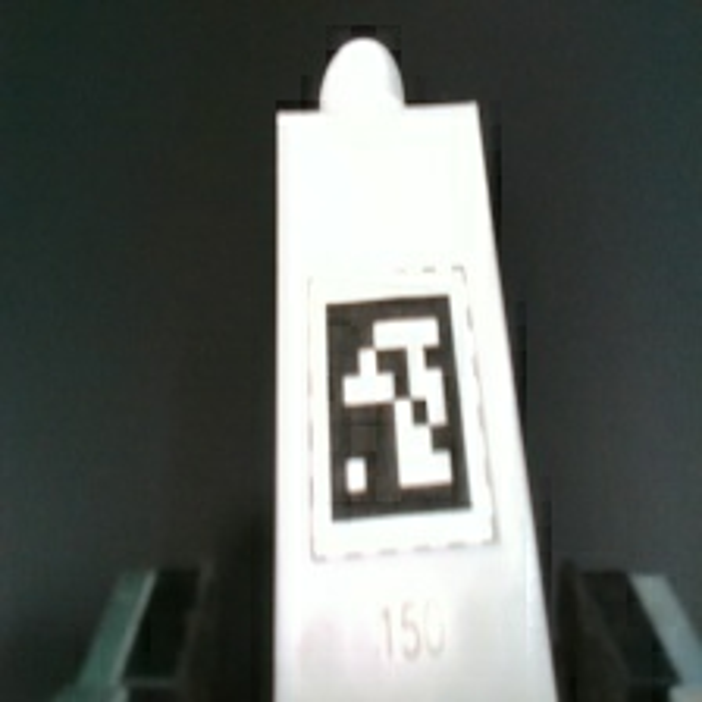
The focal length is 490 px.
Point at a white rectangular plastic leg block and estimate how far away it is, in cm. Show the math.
Position in the image: (408, 568)
Opposite edges: (280, 371), (509, 371)
Span in pixels = 509 - 280 = 229 px
True span: about 3.4 cm
Distance from the camera = focal length * true span / span in pixels = 490 * 3.4 / 229 = 7.3 cm
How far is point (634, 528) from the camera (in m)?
0.104
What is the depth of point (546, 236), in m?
0.123
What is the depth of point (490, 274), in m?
0.079
